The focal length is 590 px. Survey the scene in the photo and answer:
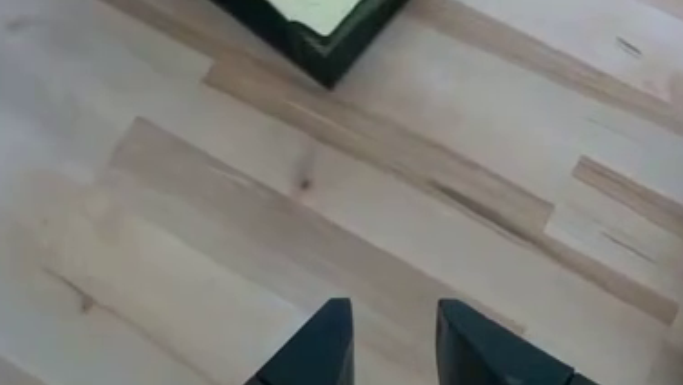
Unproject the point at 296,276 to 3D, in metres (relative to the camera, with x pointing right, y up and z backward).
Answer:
(-0.021, -0.040, -0.282)

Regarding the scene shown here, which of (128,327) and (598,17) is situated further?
(598,17)

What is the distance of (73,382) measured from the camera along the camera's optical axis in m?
0.276

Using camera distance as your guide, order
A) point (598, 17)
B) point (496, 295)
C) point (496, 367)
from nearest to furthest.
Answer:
point (496, 367) → point (496, 295) → point (598, 17)

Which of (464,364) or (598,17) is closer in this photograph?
(464,364)

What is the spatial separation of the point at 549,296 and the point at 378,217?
88mm

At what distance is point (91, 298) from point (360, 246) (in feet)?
0.434

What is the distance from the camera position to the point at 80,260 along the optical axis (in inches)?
11.42

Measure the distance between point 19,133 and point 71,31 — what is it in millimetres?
60

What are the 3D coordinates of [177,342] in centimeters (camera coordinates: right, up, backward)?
(-7.8, -7.1, -27.8)

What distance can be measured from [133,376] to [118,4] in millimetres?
193

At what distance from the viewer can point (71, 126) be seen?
30.7 centimetres

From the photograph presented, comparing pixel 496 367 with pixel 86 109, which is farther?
pixel 86 109

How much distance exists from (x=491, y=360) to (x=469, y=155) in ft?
0.723

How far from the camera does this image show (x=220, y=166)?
0.976ft

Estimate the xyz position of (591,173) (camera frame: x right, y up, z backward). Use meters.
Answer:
(0.121, 0.009, -0.286)

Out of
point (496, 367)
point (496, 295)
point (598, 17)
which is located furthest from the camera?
point (598, 17)

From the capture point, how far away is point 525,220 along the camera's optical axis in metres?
0.282

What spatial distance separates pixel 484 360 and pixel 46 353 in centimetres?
26.3

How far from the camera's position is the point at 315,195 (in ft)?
0.955

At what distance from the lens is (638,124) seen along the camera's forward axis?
29.0cm

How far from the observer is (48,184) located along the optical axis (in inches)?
11.83

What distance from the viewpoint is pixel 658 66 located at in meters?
0.297
